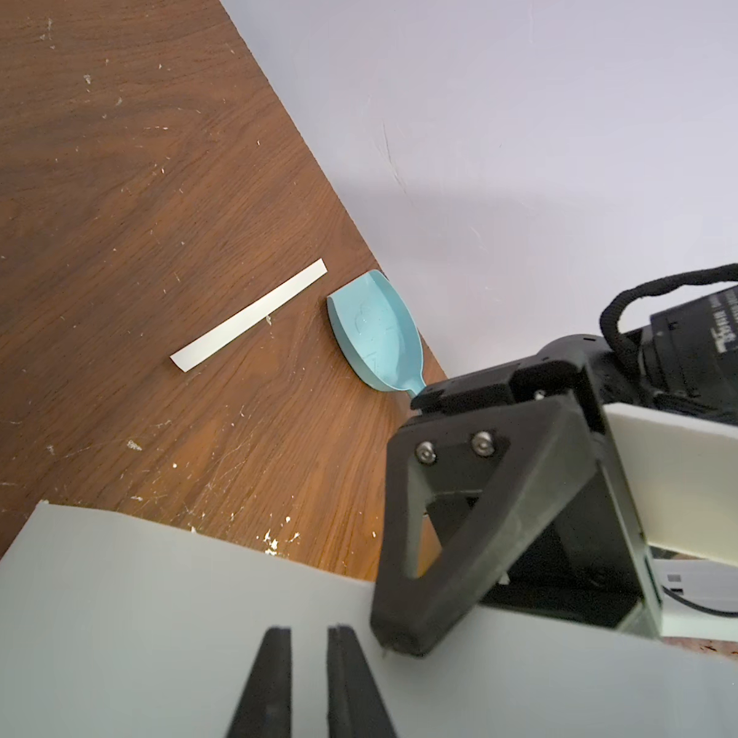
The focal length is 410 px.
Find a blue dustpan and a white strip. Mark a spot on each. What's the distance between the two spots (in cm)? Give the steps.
Blue dustpan: pixel (372, 324), depth ≈ 49.2 cm
White strip: pixel (249, 316), depth ≈ 35.7 cm
Gap across the image ≈ 12.8 cm
Depth gap = 49.2 - 35.7 = 13.5 cm
Distance = √(gap across the image² + depth gap²) = √(12.8² + 13.5²) = 18.6 cm
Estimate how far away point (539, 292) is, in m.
0.528
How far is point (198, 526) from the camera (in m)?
0.282
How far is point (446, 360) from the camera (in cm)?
64.0
